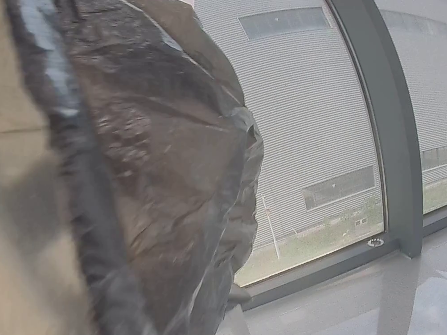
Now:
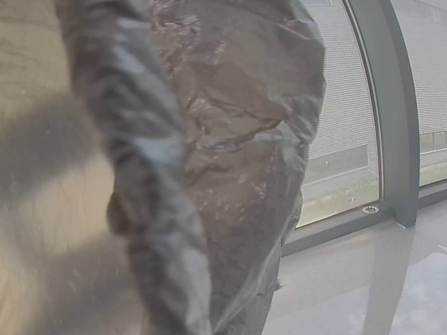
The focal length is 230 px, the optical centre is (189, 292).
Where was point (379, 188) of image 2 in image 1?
[384, 217]
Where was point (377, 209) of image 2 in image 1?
[382, 241]
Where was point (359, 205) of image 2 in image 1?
[365, 237]
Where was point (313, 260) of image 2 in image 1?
[320, 296]
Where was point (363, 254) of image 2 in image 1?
[369, 289]
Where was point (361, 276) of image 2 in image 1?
[366, 312]
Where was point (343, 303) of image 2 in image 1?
out of view
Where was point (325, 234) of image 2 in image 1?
[331, 269]
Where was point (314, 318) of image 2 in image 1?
out of view
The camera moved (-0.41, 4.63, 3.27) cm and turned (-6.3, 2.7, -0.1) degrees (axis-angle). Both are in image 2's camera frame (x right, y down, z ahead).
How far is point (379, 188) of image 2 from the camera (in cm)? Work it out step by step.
In image 1: (384, 217)
Lens distortion: too large to triangulate
Estimated depth ≈ 75.7 cm
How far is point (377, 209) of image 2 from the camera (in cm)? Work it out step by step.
In image 1: (382, 241)
Lens distortion: too large to triangulate
Estimated depth ≈ 75.3 cm
